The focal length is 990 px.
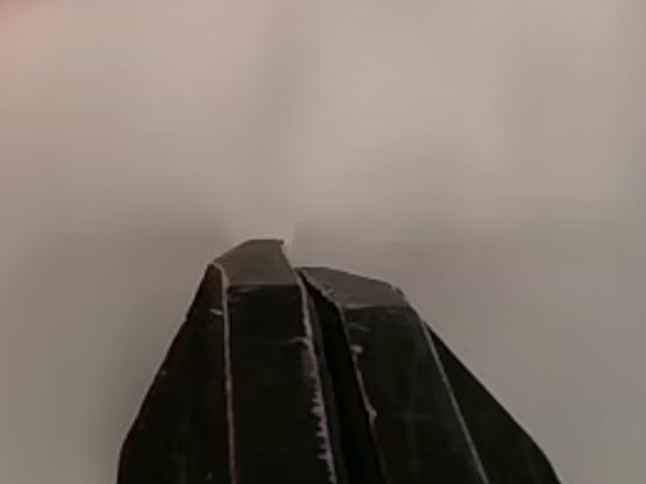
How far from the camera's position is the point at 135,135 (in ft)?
0.37

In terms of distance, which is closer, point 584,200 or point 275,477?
point 275,477

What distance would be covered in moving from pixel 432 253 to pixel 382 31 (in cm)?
2.6

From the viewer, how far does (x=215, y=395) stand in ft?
0.23

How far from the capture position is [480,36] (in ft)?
0.36

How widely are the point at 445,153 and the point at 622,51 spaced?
0.072 feet

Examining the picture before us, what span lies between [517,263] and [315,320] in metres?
0.03

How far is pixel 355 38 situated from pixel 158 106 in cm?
2.4

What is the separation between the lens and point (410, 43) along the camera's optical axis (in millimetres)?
112

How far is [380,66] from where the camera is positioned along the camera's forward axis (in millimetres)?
112

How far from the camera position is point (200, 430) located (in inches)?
2.60

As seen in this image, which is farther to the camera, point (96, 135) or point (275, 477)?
point (96, 135)

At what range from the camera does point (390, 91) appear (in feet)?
0.36

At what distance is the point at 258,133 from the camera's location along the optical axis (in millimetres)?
111

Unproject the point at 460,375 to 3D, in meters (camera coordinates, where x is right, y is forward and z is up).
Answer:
(0.010, 0.073, -0.010)

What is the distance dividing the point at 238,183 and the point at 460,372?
0.04 m

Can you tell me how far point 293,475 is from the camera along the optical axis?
6.3cm

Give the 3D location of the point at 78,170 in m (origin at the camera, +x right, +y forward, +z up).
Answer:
(-0.028, 0.111, 0.008)

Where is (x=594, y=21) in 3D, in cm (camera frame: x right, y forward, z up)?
(2.9, 11.1, 2.4)
